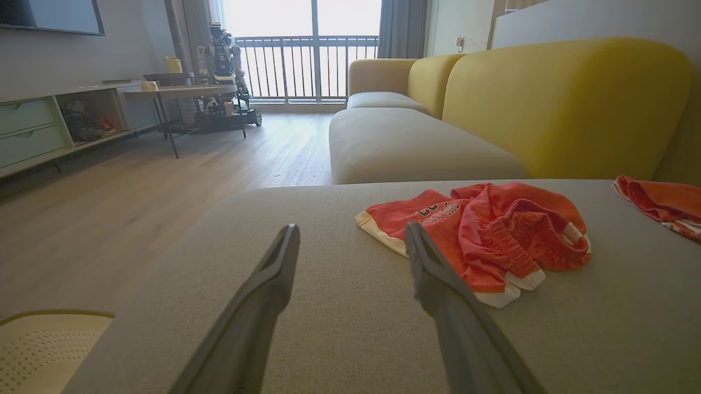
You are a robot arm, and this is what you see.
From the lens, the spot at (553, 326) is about 0.24 metres away.
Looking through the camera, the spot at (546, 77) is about 0.78 metres away.
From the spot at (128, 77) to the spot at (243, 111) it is 1.07 metres.
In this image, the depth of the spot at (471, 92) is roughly 1.29 metres.
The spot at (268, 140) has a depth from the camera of 2.46 metres.
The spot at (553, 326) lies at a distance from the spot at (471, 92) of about 1.32 metres.
